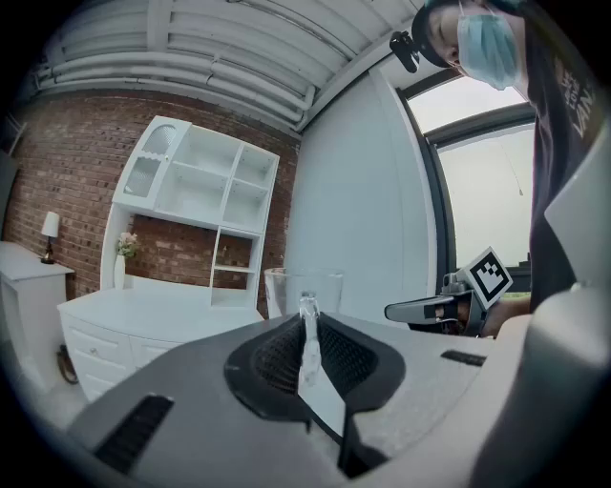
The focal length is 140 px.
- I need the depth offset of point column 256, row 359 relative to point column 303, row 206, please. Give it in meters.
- about -1.20 metres
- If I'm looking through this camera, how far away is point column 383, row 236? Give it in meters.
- about 0.60 metres
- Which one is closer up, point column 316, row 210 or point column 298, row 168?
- point column 316, row 210
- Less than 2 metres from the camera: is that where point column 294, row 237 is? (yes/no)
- yes
